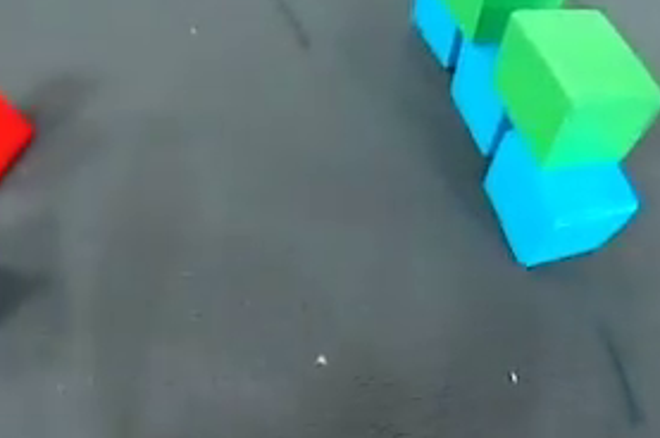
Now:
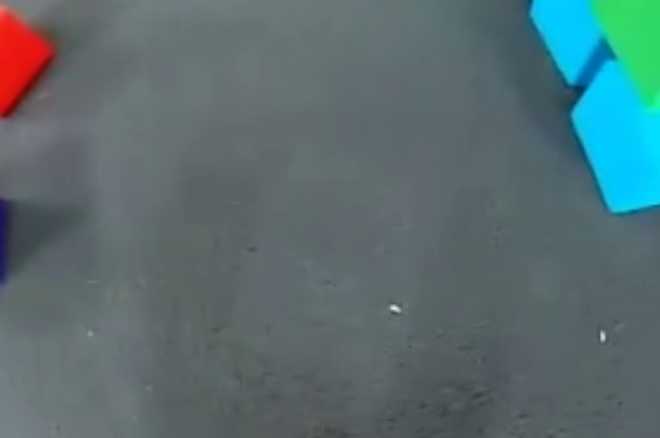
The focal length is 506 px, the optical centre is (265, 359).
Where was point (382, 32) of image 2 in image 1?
[318, 117]
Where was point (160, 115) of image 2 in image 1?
[125, 194]
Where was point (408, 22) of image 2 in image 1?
[341, 107]
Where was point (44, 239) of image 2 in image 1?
[21, 299]
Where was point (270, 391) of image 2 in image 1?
[213, 435]
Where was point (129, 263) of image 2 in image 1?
[95, 323]
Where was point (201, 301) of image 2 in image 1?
[155, 357]
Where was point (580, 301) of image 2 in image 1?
[492, 347]
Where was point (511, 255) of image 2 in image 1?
[426, 311]
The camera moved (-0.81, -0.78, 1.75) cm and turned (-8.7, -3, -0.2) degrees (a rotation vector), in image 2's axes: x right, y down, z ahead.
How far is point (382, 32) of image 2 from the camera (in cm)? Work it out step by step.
Same point in image 1: (318, 117)
Lens distortion: too large to triangulate
Estimated depth ≈ 11.7 cm
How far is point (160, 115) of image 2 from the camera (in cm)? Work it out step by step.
Same point in image 1: (125, 194)
Lens distortion: too large to triangulate
Estimated depth ≈ 13.0 cm
